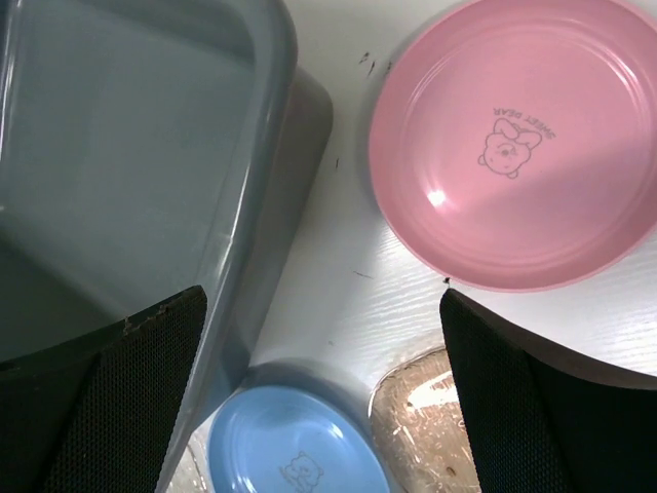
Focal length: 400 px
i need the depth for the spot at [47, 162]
19.1 inches.

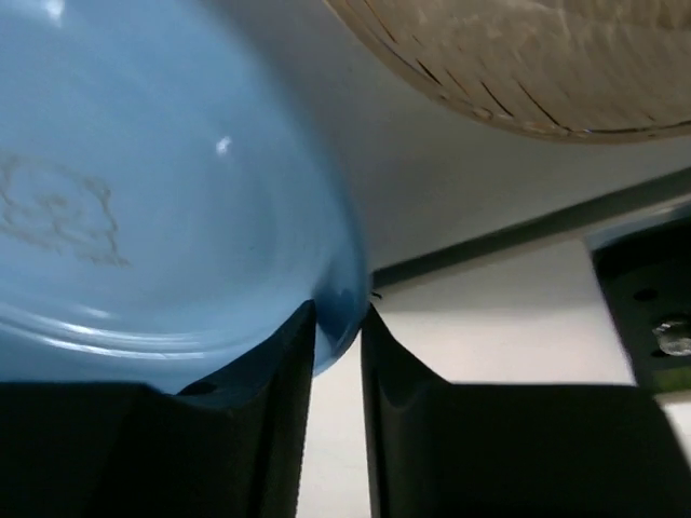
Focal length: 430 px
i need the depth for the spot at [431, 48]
3.3 inches.

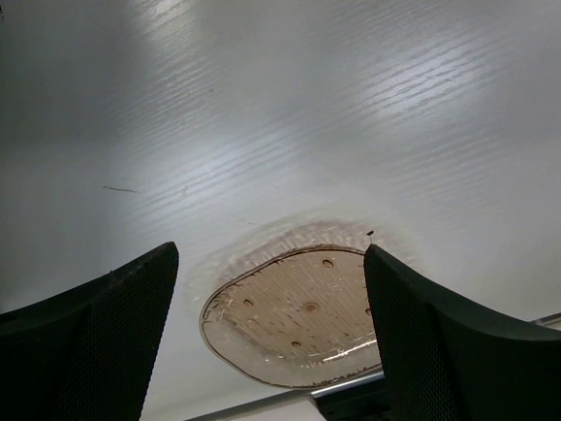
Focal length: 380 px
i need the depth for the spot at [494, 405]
2.4 inches.

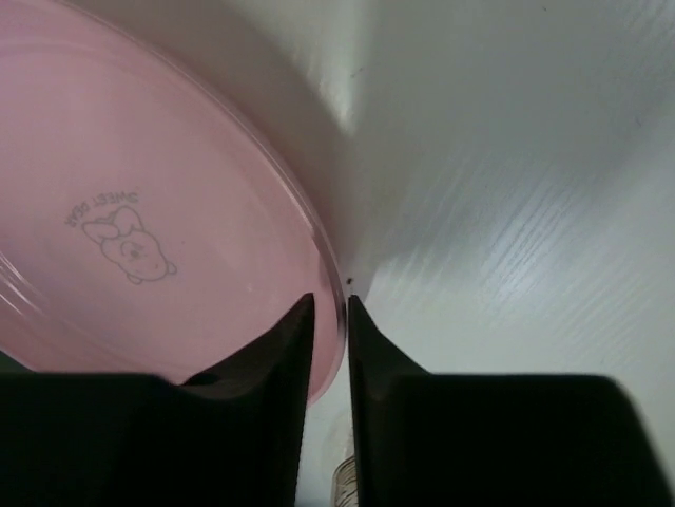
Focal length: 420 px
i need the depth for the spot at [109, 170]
5.9 inches.

